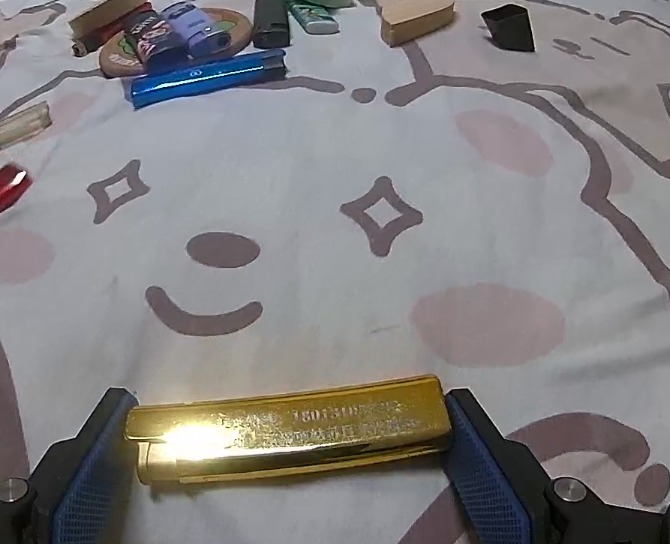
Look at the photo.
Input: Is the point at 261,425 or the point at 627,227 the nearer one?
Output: point at 261,425
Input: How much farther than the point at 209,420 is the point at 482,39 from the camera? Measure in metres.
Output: 0.165
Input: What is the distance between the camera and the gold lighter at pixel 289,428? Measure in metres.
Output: 0.100
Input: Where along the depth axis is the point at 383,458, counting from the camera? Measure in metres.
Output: 0.100
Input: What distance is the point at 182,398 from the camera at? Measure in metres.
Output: 0.113
